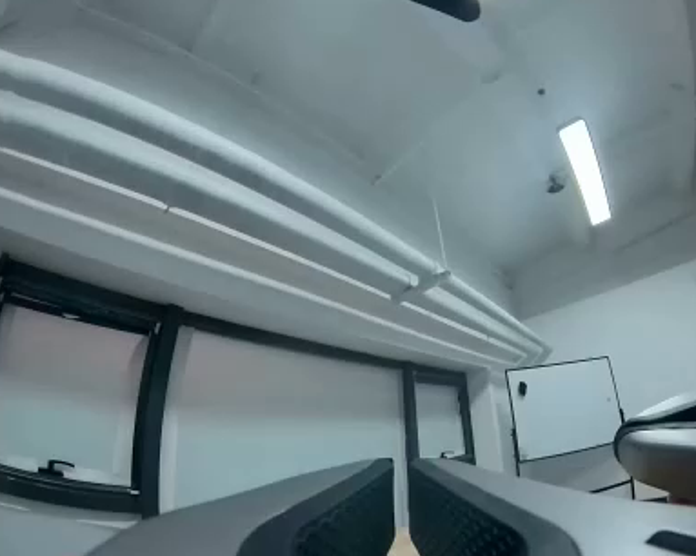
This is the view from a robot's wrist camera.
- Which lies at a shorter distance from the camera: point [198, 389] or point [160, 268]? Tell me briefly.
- Pretty sure it's point [160, 268].
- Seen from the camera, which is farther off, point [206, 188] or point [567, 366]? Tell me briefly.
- Point [567, 366], it's more distant.
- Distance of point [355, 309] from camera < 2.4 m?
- yes
